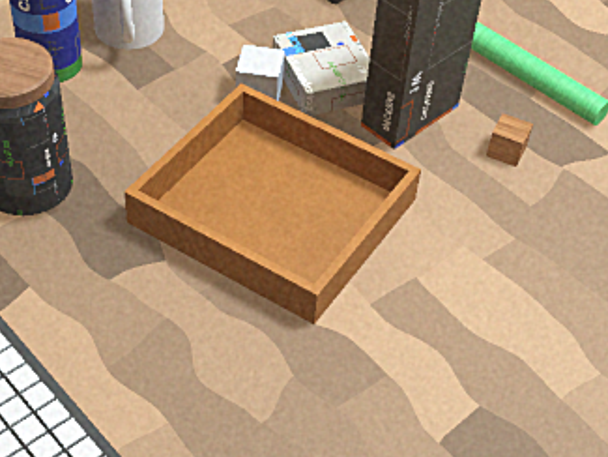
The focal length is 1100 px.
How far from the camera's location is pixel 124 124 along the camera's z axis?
96.4 cm

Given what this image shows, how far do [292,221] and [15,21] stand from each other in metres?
0.30

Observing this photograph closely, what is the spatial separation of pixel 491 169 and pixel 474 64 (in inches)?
5.57

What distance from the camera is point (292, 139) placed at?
951mm

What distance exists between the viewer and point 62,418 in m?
0.74

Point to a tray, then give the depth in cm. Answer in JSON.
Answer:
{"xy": [274, 201], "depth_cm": 90.9}

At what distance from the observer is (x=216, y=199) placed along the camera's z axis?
906mm

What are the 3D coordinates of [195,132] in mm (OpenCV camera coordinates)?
(-90, -80, 910)

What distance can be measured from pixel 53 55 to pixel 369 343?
390 mm

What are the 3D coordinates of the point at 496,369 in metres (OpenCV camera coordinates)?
(0.143, 0.104, 0.812)

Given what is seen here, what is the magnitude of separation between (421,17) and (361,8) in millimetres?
243

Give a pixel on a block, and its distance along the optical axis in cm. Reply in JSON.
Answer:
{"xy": [260, 70], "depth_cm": 96.6}

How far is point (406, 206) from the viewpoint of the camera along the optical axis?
0.91 meters

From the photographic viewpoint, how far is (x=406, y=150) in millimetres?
963

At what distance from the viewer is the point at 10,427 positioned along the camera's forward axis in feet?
2.42

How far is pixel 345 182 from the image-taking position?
0.93 m

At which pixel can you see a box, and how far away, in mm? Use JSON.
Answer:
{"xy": [423, 30], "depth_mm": 876}
